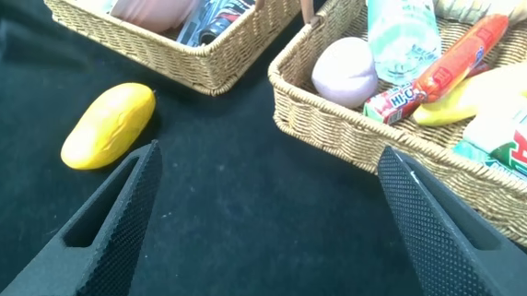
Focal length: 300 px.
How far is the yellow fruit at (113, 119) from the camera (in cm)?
32.6
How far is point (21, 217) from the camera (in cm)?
32.3
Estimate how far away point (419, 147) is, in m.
0.216
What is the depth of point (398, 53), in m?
0.286
